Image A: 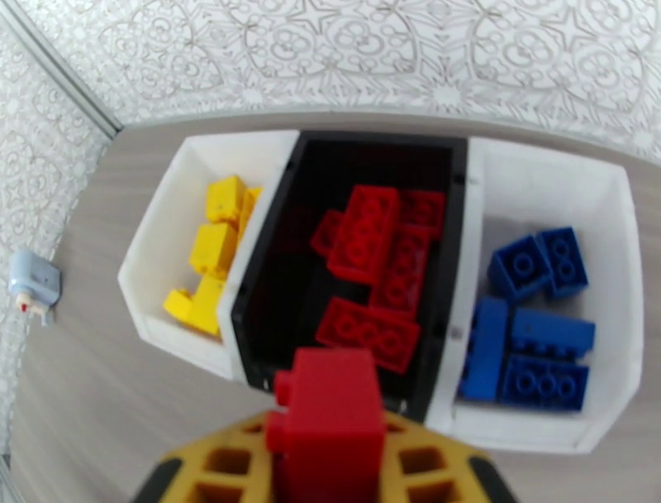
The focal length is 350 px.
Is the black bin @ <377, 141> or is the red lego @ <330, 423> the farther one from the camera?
black bin
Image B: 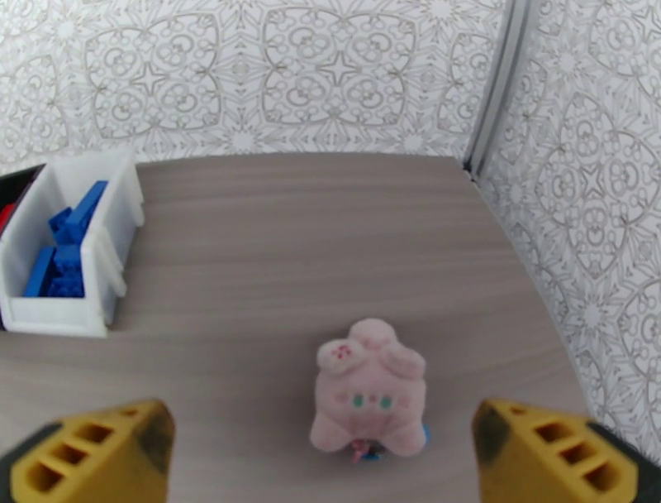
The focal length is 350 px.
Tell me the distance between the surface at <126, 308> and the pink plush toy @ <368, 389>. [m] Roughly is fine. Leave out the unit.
0.21
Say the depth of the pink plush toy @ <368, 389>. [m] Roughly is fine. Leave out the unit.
0.19
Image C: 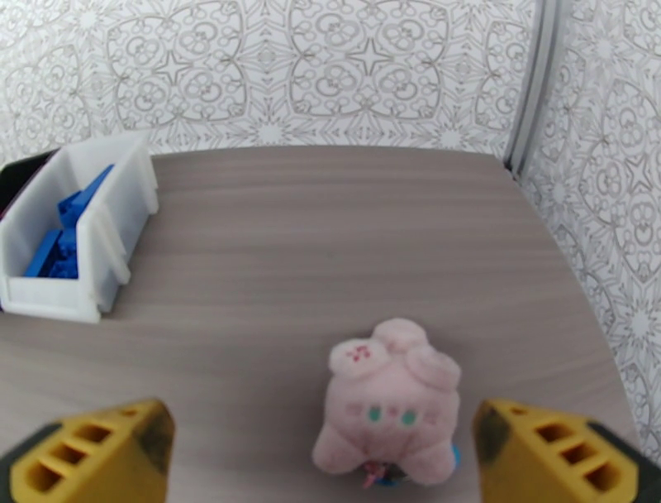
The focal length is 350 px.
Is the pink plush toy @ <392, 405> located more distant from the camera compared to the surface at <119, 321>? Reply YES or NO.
NO
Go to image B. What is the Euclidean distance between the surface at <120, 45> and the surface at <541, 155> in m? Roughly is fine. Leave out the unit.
0.56
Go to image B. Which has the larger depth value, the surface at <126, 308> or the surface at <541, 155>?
surface at <541, 155>
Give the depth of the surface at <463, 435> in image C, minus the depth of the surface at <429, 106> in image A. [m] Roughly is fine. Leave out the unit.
-0.17
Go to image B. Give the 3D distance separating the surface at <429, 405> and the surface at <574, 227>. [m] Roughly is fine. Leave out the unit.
0.28
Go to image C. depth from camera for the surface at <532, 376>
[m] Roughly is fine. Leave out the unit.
0.20
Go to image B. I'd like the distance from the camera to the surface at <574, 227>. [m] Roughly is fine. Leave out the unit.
0.32
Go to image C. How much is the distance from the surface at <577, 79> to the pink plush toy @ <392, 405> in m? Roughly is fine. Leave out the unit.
0.43
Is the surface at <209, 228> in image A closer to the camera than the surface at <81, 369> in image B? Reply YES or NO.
NO
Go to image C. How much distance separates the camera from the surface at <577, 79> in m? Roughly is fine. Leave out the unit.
0.29
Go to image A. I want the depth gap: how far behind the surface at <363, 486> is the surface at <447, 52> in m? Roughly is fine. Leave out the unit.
0.21
